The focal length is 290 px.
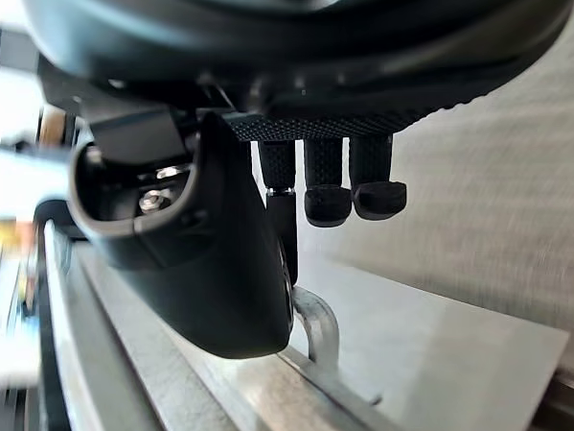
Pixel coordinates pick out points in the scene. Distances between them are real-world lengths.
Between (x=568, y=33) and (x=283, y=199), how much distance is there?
0.61 m

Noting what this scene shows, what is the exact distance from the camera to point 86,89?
50 mm

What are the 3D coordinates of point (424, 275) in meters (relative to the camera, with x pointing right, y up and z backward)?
(0.278, -0.123, -0.576)

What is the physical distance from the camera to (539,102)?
463 millimetres

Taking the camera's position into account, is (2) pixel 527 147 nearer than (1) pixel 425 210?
Yes

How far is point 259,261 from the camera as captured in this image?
2.64 inches

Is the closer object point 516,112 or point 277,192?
point 277,192

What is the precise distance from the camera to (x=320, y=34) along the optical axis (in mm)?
45

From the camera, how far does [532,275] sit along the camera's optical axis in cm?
45.2

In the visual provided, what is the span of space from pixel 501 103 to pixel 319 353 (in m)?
0.58

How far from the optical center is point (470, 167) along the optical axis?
0.53 m

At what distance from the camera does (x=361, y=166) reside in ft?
0.44

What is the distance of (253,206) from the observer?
66 mm

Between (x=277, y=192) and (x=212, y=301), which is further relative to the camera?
(x=277, y=192)

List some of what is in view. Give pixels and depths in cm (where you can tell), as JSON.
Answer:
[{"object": "metal handle", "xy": [316, 326], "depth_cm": 12.3}, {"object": "grey door panel", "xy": [446, 355]}]

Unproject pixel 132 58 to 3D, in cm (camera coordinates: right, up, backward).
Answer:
(-2.4, 2.4, -4.6)

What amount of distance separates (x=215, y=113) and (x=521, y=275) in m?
0.58
